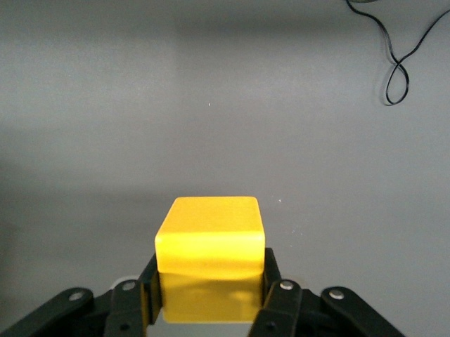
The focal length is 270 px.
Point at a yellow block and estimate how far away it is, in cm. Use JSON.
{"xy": [209, 255], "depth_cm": 12.9}
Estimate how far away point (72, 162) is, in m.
0.556
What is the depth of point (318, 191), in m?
0.544
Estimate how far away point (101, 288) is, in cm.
61.1
